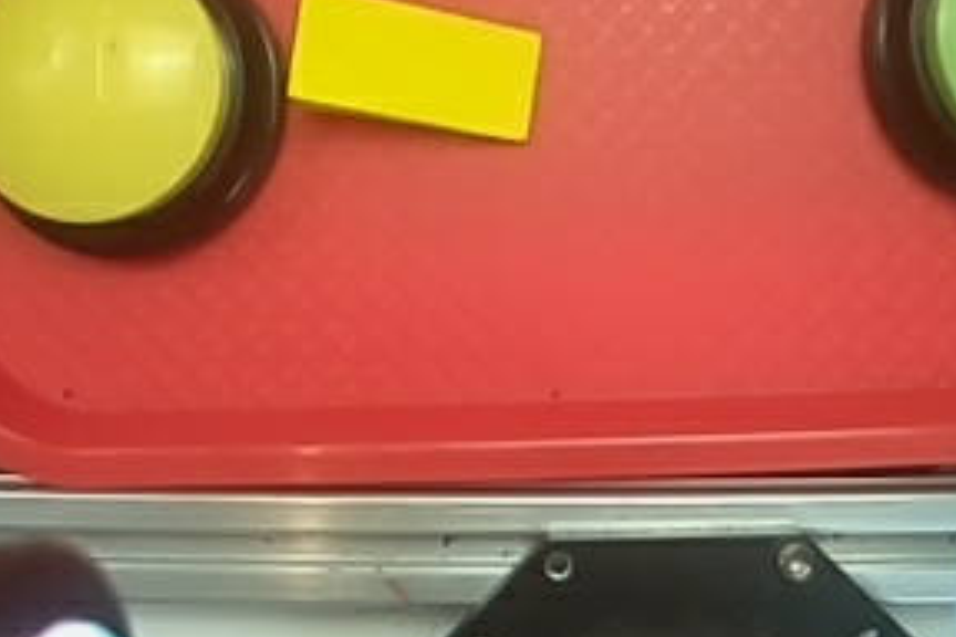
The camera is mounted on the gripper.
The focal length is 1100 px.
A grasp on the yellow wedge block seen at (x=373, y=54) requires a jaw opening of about 1 inch.
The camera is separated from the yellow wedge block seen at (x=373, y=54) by 11 inches.
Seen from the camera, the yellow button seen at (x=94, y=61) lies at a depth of 11 inches.
